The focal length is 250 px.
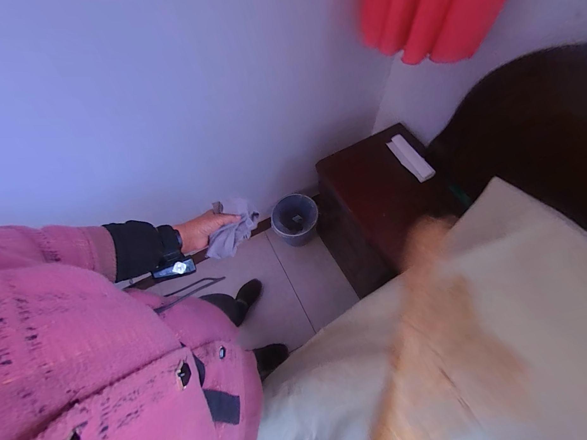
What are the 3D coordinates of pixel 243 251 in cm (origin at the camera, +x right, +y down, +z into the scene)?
(-26.4, 16.5, 133.2)

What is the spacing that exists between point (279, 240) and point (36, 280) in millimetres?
1168

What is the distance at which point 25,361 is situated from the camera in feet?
0.481

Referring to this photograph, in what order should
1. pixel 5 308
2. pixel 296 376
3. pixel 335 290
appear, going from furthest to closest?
pixel 335 290
pixel 296 376
pixel 5 308

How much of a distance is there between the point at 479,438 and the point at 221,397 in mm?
535

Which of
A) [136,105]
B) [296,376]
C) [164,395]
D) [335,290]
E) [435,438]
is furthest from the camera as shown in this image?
[335,290]

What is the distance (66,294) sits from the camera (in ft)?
0.638

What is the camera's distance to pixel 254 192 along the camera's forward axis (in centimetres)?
106.3

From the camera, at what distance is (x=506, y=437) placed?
486 millimetres

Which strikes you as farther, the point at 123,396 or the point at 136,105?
the point at 136,105

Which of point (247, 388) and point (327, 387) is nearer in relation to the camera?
point (247, 388)

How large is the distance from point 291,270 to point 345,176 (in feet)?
2.081

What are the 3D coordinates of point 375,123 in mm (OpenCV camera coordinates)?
(287, -337, 875)

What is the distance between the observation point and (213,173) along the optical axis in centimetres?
94.4

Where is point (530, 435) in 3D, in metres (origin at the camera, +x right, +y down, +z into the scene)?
(0.450, 0.410, 0.477)

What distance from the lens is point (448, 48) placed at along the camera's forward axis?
0.533 m

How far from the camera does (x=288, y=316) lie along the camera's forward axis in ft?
4.066

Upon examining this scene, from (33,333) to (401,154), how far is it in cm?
87.6

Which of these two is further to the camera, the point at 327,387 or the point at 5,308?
the point at 327,387

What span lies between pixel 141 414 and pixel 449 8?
73.3 centimetres

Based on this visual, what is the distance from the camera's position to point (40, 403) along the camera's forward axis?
135 millimetres

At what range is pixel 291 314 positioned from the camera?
1.241 meters

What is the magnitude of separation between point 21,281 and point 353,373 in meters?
0.653
